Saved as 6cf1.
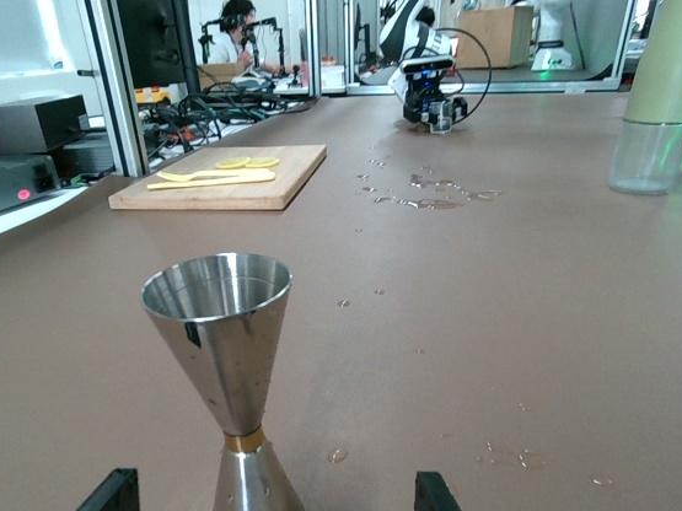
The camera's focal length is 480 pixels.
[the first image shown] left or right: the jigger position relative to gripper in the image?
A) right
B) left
B)

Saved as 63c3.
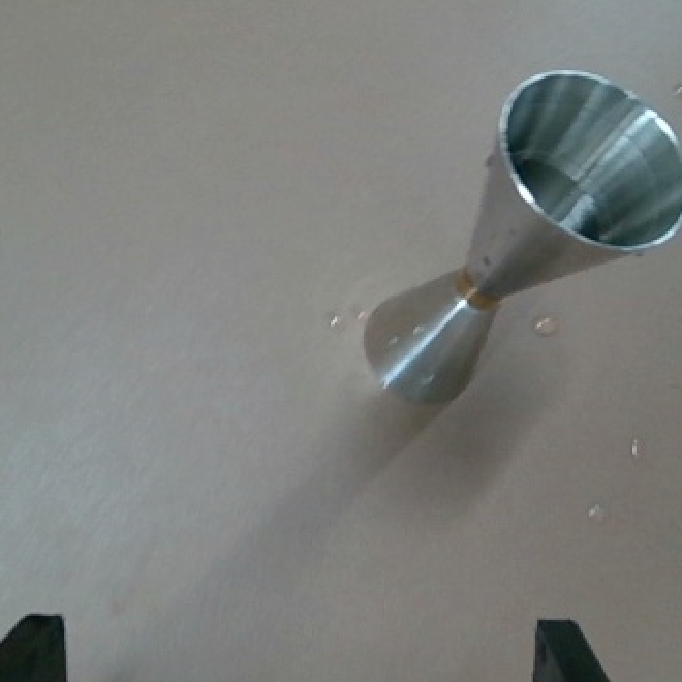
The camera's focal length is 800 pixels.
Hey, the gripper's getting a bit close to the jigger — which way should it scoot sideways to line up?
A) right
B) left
A)

